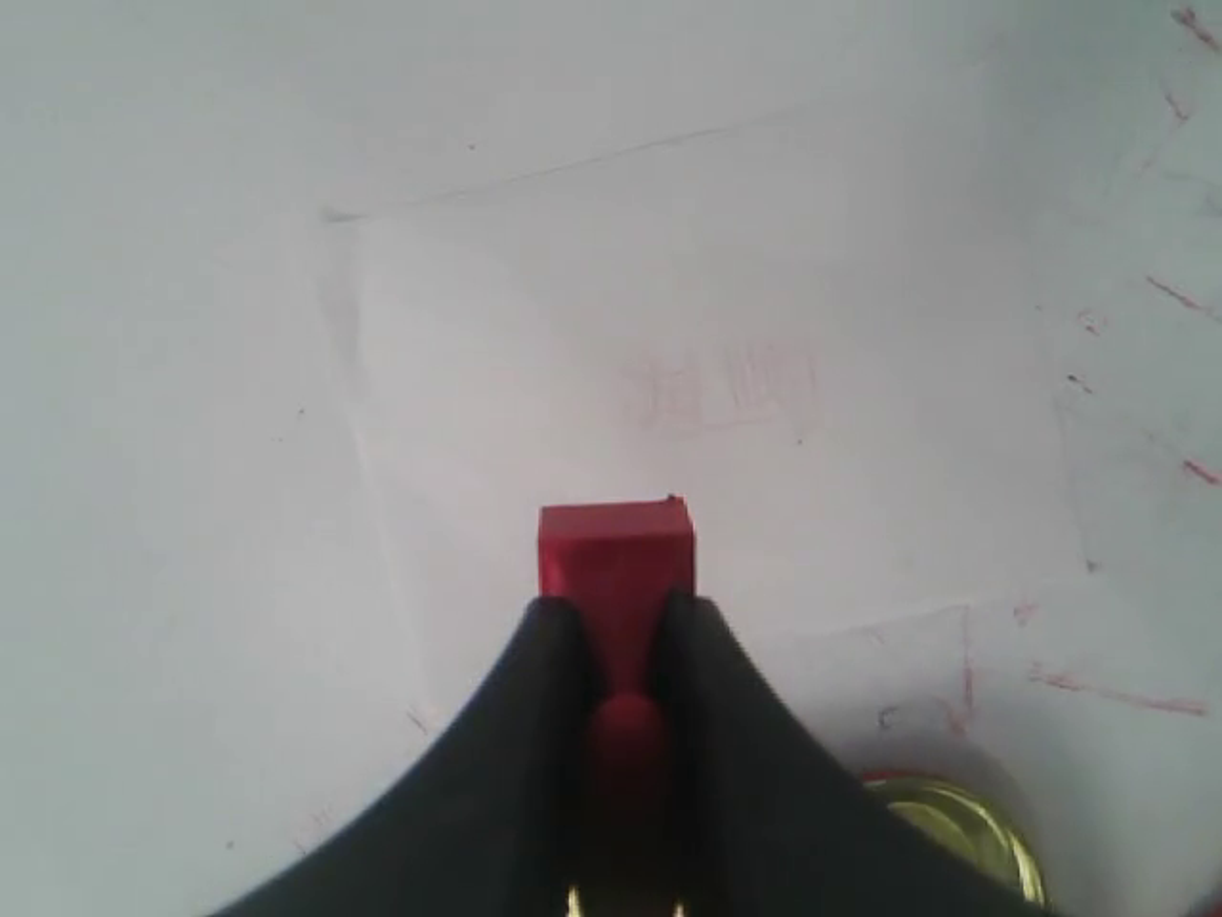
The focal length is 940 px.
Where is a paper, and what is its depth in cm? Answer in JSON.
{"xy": [766, 323], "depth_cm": 19.4}
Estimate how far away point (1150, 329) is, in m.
0.191
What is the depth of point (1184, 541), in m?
0.195
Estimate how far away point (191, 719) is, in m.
0.208
